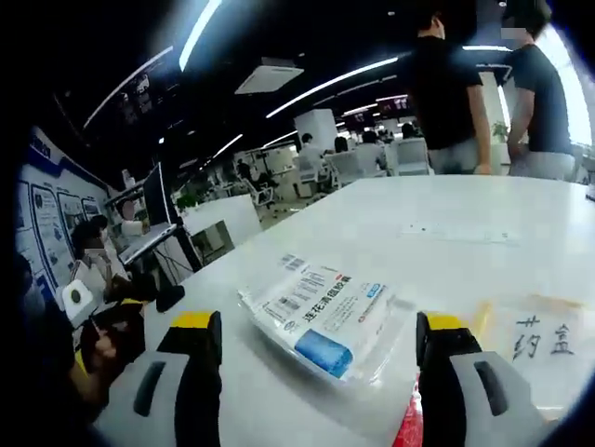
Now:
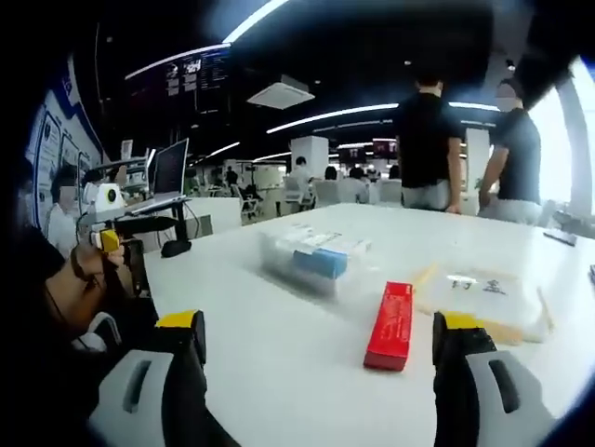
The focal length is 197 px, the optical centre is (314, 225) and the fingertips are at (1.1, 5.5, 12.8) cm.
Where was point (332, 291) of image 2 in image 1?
[341, 389]
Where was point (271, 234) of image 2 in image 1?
[258, 284]
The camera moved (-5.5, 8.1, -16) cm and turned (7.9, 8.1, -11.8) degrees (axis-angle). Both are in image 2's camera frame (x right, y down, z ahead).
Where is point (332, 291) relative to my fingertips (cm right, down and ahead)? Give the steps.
In image 1: (341, 389)
Lens distortion: too large to triangulate
Depth ≈ 28.0 cm
Right of the camera ≈ 2.7 cm
Down from the camera ≈ 9.7 cm
Offset = (right, down, depth) − fingertips = (2.7, 9.7, 28.0) − (1.1, 5.5, 12.8) = (1.6, 4.2, 15.2) cm
Would the fingertips close on that exact spot? no
